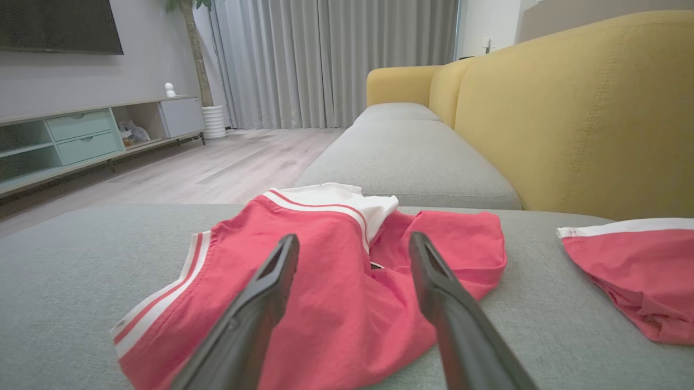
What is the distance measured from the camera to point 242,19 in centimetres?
353.2

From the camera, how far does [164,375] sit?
160 mm

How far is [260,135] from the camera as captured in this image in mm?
3380

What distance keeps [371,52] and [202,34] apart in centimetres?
206.5

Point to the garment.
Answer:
(327,287)

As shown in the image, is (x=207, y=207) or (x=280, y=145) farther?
(x=280, y=145)

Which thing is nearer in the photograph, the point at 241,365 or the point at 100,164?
the point at 241,365

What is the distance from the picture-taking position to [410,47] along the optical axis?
11.033ft

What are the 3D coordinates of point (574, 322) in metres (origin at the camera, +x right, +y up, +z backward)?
(0.190, -0.106, -0.213)

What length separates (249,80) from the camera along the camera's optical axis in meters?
3.76

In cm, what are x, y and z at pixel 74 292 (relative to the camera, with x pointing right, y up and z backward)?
(-28.9, -10.3, -27.5)

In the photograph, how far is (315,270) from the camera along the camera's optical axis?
21.3 cm

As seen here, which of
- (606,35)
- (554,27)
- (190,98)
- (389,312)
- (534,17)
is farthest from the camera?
(190,98)

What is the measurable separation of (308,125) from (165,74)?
5.442 feet

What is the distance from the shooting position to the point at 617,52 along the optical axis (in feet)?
1.47

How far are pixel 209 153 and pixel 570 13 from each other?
2717 mm

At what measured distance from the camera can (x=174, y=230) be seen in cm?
39.6

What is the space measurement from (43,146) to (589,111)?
253.7cm
